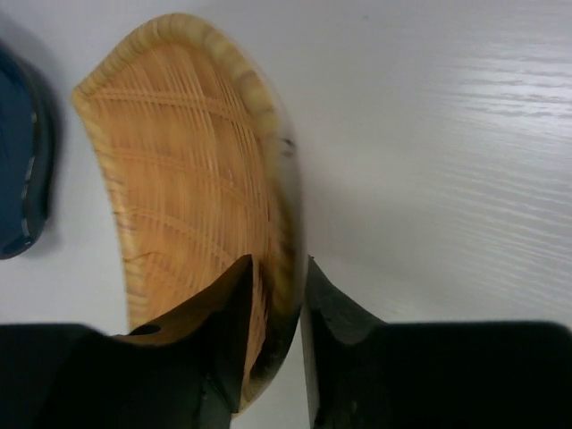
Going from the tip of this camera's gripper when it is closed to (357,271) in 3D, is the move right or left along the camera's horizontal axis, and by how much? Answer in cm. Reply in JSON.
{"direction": "right", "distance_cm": 4.2}

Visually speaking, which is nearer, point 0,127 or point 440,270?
point 440,270

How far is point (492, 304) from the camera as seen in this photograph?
162 millimetres

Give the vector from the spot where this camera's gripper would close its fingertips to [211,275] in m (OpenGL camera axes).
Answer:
(-0.036, -0.012, -0.042)

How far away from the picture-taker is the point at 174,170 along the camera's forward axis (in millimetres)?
197

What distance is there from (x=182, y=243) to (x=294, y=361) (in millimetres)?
96

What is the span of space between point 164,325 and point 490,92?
160 millimetres

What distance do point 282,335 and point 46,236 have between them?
0.857ft

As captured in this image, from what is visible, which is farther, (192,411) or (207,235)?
(207,235)

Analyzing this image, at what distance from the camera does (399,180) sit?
0.569 feet

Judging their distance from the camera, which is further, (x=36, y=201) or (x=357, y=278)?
(x=36, y=201)

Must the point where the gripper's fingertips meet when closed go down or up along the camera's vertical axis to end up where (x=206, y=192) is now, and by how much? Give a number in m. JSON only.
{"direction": "up", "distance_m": 0.032}

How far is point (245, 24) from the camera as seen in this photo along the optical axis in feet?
0.651

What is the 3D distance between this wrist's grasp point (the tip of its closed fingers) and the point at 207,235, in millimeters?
58

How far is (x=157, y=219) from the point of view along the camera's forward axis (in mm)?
214

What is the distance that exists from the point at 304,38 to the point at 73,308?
0.884 feet

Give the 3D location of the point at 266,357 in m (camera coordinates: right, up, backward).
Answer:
(-0.007, -0.050, -0.125)

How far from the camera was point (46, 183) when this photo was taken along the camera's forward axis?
0.266 metres

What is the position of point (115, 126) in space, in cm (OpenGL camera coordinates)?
(-10.3, 5.4, -21.1)

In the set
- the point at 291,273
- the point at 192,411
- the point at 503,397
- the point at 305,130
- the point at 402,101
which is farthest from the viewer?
the point at 305,130

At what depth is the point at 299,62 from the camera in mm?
188

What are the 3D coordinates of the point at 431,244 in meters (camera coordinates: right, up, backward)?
(0.070, -0.013, -0.171)

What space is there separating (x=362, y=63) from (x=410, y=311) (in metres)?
0.126

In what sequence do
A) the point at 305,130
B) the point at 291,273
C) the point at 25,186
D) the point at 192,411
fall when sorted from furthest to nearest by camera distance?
the point at 25,186, the point at 305,130, the point at 291,273, the point at 192,411

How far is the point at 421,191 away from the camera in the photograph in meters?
0.170

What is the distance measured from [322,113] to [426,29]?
61 millimetres

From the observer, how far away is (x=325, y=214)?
0.191 metres
